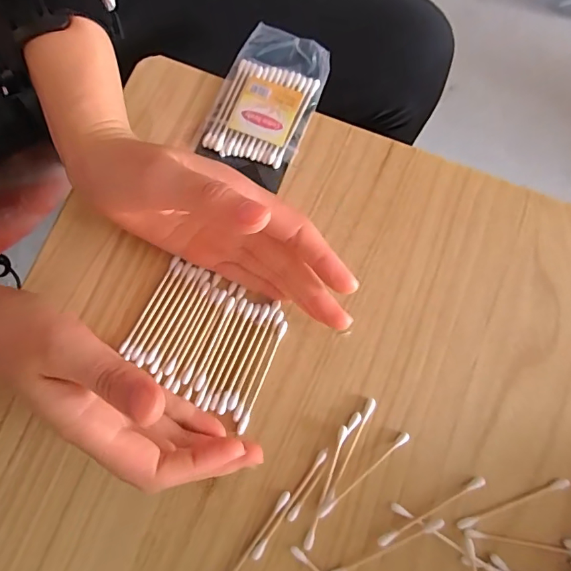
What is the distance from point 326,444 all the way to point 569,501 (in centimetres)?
14.6

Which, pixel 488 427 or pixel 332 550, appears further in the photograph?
pixel 488 427

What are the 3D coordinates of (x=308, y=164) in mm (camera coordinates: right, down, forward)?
(15, -81, 304)

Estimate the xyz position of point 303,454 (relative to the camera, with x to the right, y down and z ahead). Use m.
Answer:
(0.010, 0.100, 0.250)

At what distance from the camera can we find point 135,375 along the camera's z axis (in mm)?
172

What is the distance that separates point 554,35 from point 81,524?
48.26 inches

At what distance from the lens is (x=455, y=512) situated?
0.248 m

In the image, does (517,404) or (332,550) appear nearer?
(332,550)

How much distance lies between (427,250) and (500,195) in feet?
0.213

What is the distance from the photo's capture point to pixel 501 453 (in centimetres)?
26.1

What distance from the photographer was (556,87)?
1007 mm

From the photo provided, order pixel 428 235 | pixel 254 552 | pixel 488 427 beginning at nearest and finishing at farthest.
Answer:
pixel 254 552 < pixel 488 427 < pixel 428 235

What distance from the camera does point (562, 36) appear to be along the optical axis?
999 millimetres

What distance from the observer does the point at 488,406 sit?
0.269 metres

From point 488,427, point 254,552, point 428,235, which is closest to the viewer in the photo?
point 254,552

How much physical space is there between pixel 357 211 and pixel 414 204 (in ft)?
0.126

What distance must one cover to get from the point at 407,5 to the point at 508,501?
0.398 metres

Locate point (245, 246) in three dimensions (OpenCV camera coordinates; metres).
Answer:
(-0.023, -0.021, 0.245)

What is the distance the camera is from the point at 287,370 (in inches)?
10.42

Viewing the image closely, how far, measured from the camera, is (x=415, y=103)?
43.2 cm

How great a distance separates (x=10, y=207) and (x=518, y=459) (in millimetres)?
424

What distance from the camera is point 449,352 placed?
276 millimetres
